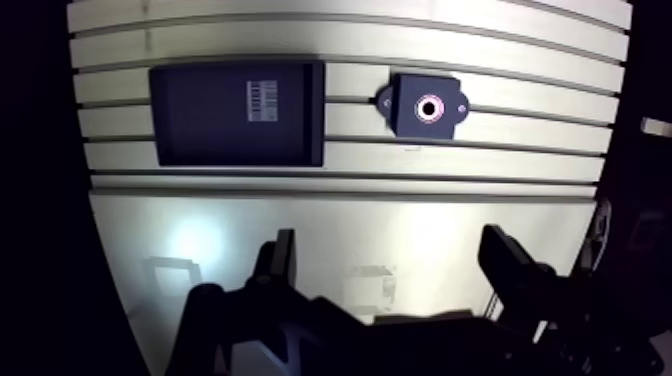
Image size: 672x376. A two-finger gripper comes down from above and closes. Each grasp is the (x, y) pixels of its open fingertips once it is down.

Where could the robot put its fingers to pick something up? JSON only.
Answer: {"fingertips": [[421, 140], [426, 69]]}

